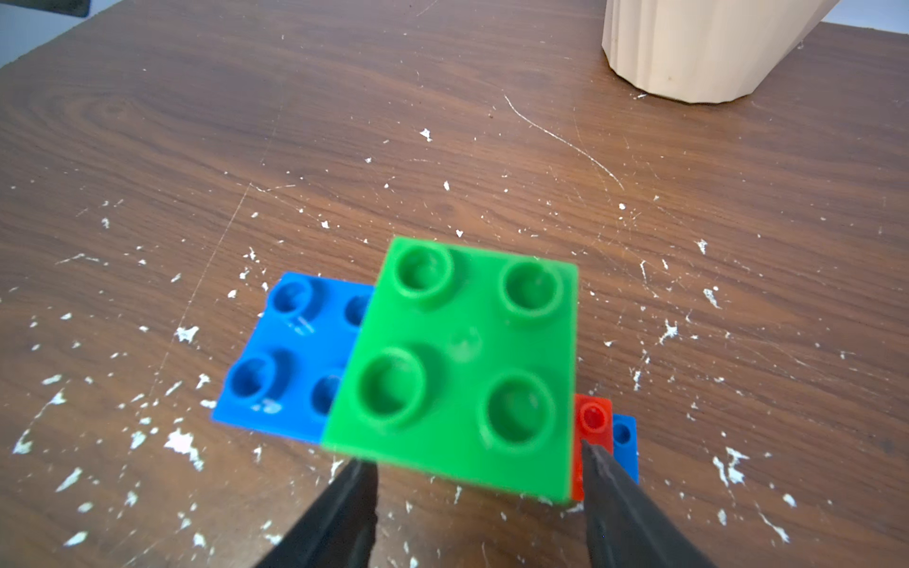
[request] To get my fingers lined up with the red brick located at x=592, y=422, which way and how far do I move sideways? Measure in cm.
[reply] 4.2cm to the right to line up with the red brick located at x=592, y=422.
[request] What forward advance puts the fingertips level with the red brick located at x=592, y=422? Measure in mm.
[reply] 18mm along the approach axis.
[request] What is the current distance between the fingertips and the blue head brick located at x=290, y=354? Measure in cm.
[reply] 6.0cm, roughly.
